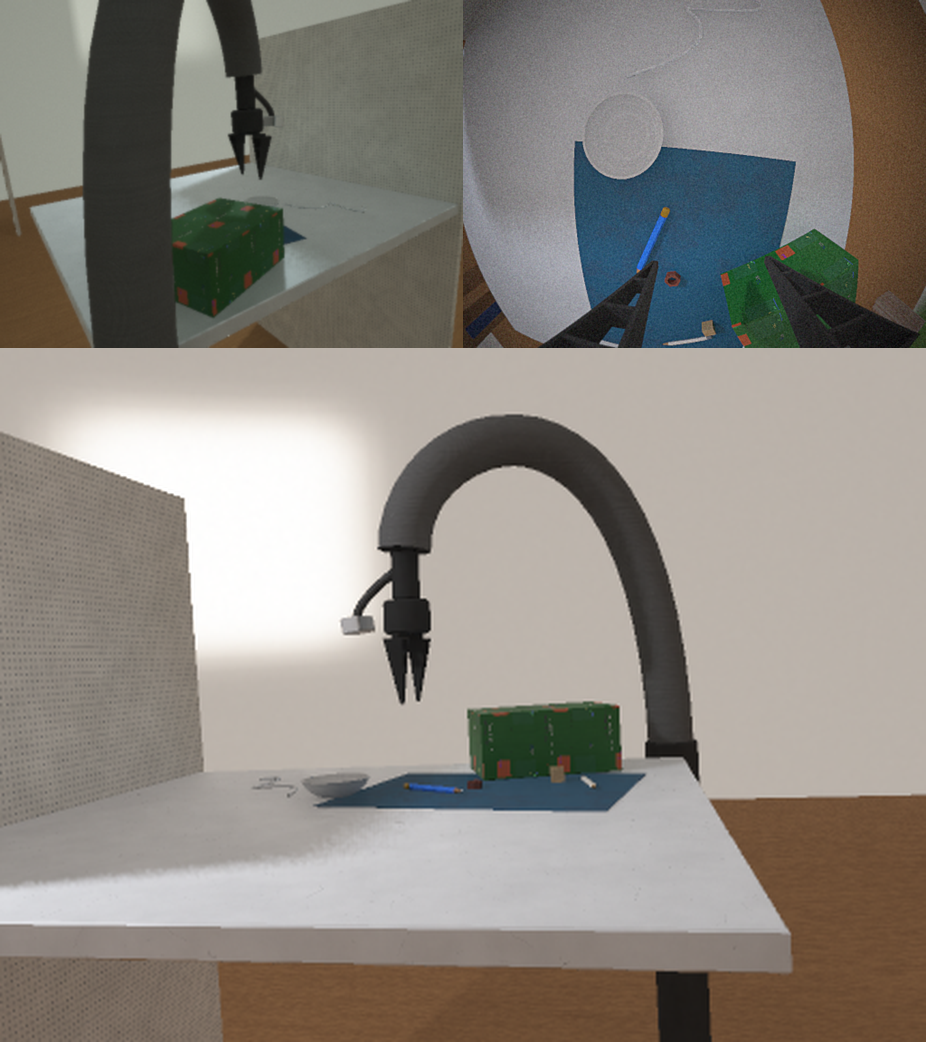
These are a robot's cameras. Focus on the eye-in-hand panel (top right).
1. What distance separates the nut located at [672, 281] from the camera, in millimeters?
I'd say 244mm.
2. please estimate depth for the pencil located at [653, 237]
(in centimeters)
Close to 22.9cm.
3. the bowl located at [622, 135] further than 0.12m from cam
yes
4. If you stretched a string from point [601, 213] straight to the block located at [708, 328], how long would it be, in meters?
Around 0.238m.
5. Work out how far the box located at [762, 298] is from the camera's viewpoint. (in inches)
Around 6.7in.
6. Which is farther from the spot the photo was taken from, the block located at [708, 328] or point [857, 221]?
I'd go with point [857, 221].
